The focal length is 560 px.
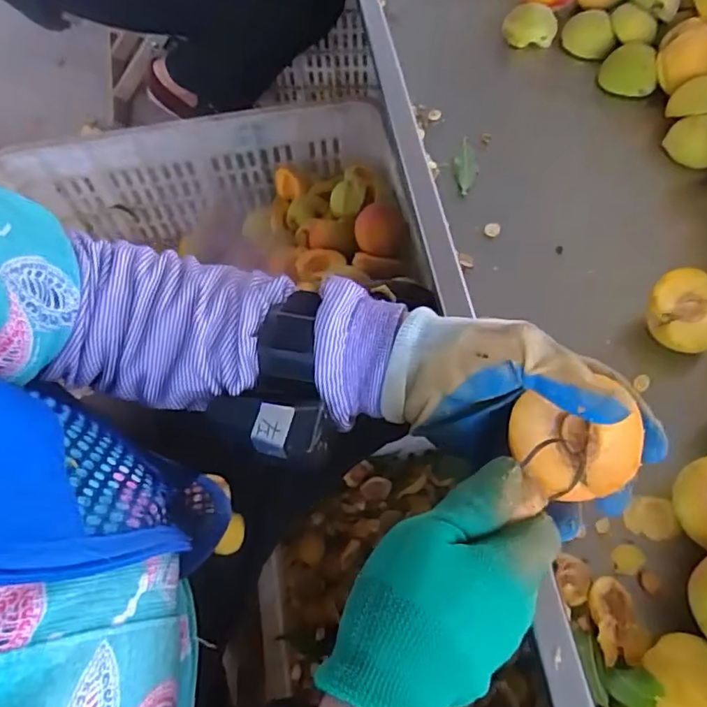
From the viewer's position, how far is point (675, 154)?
521mm

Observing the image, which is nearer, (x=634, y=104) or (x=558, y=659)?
(x=558, y=659)

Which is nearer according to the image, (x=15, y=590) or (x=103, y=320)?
(x=15, y=590)

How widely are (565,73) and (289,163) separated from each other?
0.38 metres

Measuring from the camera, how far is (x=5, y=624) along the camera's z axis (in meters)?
0.18

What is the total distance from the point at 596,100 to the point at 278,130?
40.4 centimetres

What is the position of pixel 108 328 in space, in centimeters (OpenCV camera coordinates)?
(-13.3, -1.3, 31.1)

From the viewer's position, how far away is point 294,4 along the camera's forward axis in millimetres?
920

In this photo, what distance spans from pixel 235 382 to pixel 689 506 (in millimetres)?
285

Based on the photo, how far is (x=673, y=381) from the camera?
1.402ft

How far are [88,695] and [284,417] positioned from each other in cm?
13.9

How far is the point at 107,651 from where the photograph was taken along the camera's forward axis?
21.5cm

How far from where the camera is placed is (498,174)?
60.7cm

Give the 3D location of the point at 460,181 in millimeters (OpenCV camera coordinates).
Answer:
(98, -157, 513)

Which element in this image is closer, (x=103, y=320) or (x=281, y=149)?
(x=103, y=320)

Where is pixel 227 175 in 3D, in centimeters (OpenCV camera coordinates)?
(-18.0, -25.6, 81.6)

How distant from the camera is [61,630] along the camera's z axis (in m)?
0.20

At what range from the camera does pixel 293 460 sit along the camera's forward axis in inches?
21.73

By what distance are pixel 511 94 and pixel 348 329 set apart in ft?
1.45

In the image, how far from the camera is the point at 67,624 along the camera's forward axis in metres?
0.20

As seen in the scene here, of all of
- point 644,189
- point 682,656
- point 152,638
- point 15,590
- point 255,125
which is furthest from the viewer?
point 255,125

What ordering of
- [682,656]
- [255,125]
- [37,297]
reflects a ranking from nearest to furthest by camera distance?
[37,297]
[682,656]
[255,125]

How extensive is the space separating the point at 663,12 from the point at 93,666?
0.70 m
